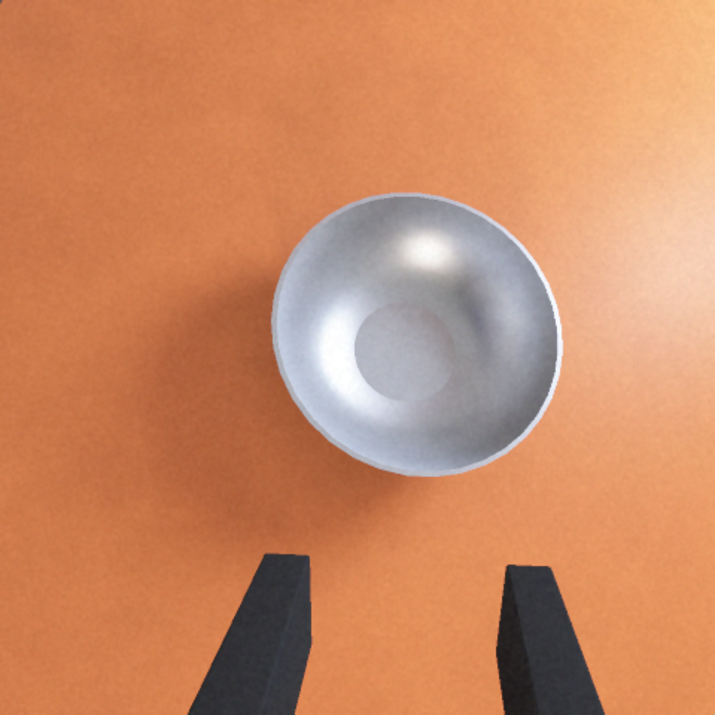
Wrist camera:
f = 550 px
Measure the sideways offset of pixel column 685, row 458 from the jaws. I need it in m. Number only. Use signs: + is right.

+0.205

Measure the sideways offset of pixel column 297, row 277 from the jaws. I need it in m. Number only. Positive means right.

-0.077

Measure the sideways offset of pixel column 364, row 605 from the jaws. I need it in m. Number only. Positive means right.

-0.034

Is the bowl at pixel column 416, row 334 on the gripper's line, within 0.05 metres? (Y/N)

Y.

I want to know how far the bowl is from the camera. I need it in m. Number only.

0.399

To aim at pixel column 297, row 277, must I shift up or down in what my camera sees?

up

